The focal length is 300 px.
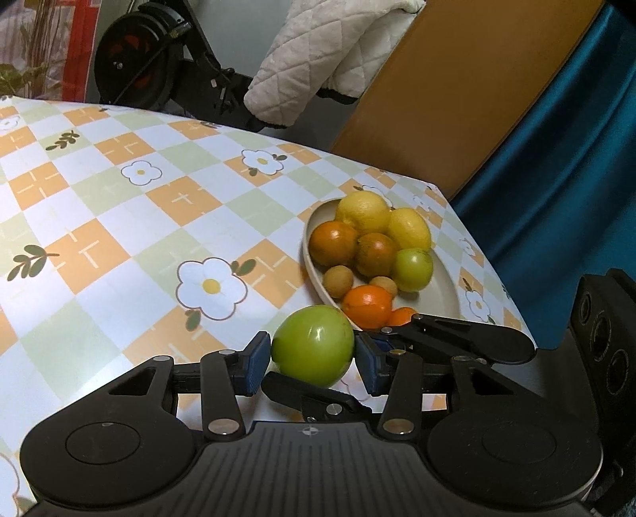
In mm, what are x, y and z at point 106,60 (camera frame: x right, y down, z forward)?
(-828, -843, 755)

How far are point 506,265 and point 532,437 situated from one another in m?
0.68

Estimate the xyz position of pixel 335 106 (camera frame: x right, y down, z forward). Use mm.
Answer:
(93, -643, 1053)

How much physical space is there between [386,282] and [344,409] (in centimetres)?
17.8

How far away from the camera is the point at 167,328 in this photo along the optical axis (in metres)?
0.18

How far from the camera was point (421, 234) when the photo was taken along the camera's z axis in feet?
1.04

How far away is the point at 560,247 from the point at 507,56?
0.42 meters

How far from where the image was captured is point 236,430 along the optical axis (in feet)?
0.20

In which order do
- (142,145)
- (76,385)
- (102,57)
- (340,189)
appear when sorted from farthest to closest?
(102,57)
(340,189)
(142,145)
(76,385)

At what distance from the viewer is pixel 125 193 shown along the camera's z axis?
23.1 cm

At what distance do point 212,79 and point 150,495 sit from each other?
893 millimetres

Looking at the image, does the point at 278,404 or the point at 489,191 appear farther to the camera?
the point at 489,191

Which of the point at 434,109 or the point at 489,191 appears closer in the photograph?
the point at 434,109

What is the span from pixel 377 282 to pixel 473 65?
0.54 m

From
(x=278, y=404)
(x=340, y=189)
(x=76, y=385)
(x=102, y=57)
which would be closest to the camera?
(x=76, y=385)

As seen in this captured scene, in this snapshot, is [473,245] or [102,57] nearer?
[473,245]

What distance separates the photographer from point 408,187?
1.753 feet

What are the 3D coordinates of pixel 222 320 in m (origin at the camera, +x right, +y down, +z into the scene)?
(-0.065, 0.037, 0.208)

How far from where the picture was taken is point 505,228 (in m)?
0.60

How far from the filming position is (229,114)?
889 mm

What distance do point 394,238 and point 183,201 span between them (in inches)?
8.82

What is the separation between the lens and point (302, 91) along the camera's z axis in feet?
2.17

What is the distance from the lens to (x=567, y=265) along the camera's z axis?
0.44 metres
